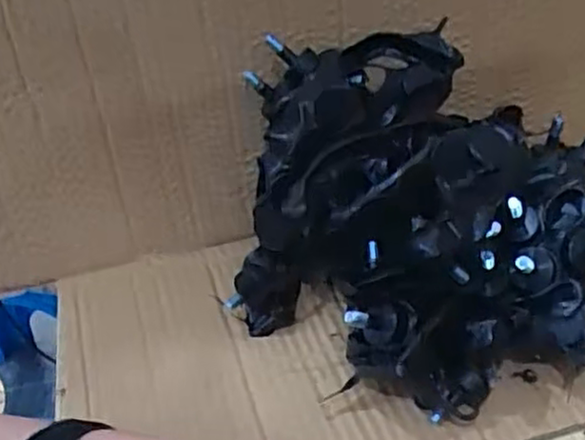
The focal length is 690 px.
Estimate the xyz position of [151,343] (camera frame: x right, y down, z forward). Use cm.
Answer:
(-8.8, 7.8, 43.3)

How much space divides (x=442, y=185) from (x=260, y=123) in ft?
0.525

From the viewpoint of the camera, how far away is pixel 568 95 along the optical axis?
57.0 centimetres

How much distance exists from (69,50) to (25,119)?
0.053 meters

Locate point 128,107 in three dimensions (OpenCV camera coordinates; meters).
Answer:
(-0.103, -0.070, 0.453)

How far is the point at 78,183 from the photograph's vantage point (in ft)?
1.533

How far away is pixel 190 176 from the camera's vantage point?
49.2 centimetres

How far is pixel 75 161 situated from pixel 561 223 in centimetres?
30.6

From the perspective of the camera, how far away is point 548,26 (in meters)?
0.541

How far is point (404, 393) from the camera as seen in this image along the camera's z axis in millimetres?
377

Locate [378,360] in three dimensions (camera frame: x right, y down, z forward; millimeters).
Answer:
(46, 76, 365)

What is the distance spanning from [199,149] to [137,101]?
0.053m

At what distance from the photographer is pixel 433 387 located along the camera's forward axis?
1.213 feet

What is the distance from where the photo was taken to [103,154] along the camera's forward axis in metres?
0.465

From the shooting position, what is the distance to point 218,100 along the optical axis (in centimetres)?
46.8

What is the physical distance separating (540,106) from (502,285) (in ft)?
0.755

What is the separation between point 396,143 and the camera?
0.395 meters
